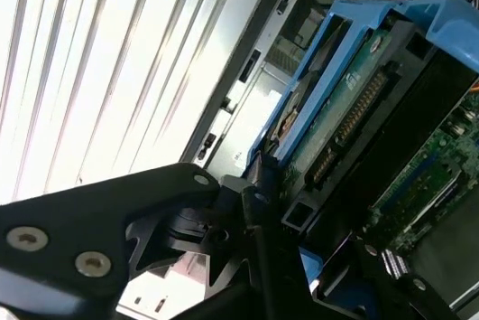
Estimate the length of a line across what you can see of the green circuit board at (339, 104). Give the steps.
Physical size ≈ 6.9 cm
Edge pixels: (280, 197), (387, 31)
Size in pixels = √((387 - 280)² + (197 - 31)²) = 197 px
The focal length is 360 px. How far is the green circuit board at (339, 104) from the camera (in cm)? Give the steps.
Distance from the camera = focal length × physical size / size in pixels = 360 × 6.9 / 197 = 12.6 cm
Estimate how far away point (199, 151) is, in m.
0.32
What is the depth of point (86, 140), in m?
0.50
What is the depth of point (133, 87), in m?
0.46
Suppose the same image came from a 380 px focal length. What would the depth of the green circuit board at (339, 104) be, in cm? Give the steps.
Distance from the camera = focal length × physical size / size in pixels = 380 × 6.9 / 197 = 13.3 cm
